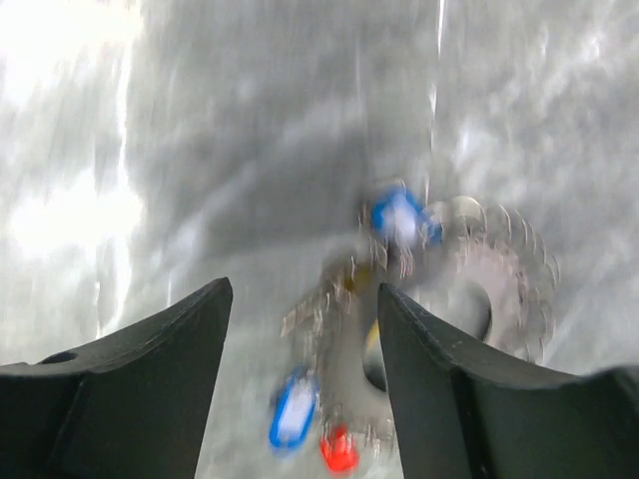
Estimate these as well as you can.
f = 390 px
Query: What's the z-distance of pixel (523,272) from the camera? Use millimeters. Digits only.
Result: 237
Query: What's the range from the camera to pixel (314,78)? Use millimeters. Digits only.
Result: 156
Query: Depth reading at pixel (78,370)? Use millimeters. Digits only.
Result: 63
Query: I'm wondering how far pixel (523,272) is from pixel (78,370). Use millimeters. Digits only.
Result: 239
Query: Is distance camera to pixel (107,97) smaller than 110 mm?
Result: no
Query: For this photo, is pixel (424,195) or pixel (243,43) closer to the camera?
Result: pixel (243,43)
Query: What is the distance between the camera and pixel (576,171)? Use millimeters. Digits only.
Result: 214
